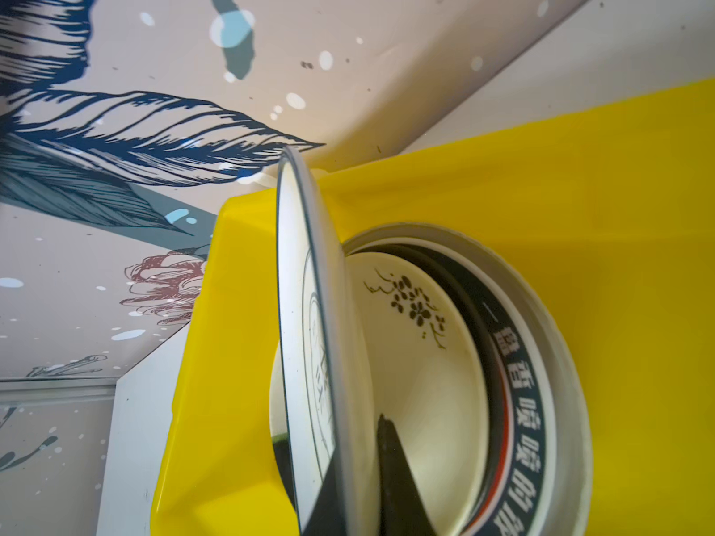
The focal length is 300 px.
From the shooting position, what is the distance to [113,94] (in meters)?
0.217

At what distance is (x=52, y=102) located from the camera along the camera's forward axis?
21.5 centimetres

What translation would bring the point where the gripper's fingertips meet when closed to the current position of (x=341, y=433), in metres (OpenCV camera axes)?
(-0.006, -0.016, -0.031)

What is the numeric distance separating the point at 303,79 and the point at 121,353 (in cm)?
63.4

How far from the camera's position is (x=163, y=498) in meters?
0.226

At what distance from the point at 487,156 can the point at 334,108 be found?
17.5 centimetres

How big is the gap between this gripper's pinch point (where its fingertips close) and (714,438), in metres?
0.148

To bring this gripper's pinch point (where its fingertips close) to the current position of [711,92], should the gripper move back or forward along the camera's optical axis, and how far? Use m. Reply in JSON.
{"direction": "back", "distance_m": 0.022}

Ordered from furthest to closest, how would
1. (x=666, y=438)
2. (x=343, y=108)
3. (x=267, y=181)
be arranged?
(x=267, y=181) → (x=343, y=108) → (x=666, y=438)

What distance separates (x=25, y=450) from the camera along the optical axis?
60.6 cm

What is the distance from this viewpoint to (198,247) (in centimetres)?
37.6

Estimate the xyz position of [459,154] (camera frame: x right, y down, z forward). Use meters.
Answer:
(0.042, -0.044, 0.121)

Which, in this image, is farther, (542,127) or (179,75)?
(179,75)

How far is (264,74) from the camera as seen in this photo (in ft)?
0.725

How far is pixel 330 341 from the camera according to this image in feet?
0.220

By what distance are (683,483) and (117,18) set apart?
36.3 cm

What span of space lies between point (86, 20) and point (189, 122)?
0.072 m

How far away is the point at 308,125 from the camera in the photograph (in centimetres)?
26.1

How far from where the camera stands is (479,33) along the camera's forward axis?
0.216 m

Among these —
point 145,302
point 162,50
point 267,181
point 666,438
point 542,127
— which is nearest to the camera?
point 542,127

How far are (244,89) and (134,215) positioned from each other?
18.4 cm

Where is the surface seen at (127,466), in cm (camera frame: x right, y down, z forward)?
(-40.2, 32.5, 54.9)

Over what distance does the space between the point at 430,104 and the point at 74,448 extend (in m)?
0.899

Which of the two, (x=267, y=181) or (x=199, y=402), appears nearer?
(x=199, y=402)

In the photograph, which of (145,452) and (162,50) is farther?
(145,452)

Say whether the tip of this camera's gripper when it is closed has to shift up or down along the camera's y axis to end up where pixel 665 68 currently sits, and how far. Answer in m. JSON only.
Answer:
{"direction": "up", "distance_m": 0.151}

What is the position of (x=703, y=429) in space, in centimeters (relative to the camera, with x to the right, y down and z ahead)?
(14.6, 6.4, 12.2)
